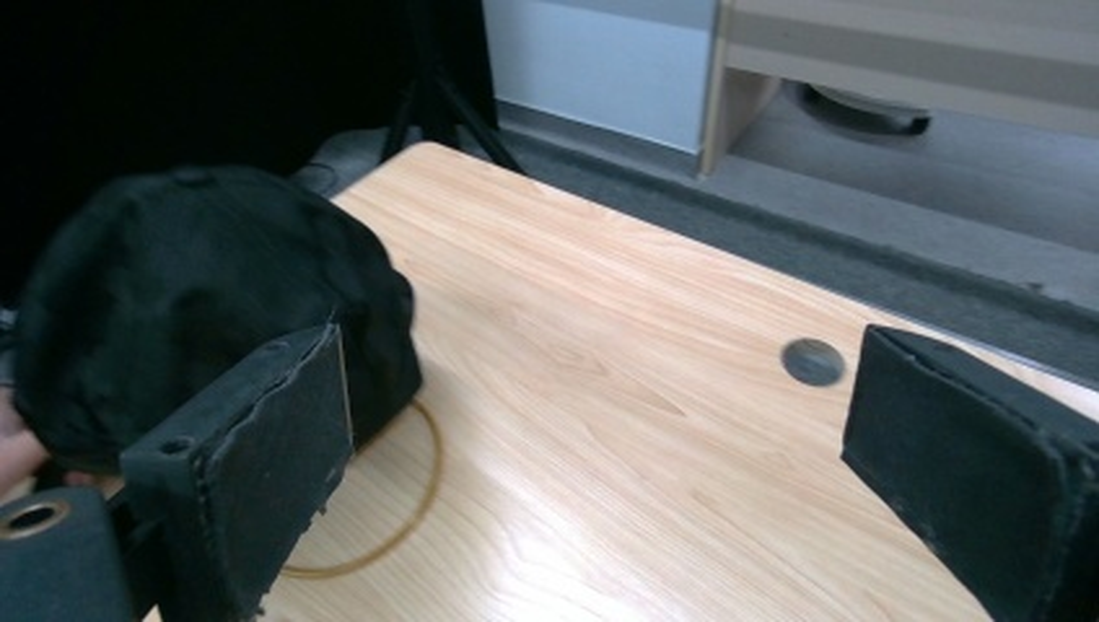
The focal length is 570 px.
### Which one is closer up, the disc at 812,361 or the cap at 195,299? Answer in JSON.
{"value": "cap"}

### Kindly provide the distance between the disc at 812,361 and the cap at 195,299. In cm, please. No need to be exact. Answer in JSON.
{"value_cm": 43}

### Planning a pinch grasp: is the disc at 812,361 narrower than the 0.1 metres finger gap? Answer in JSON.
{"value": true}

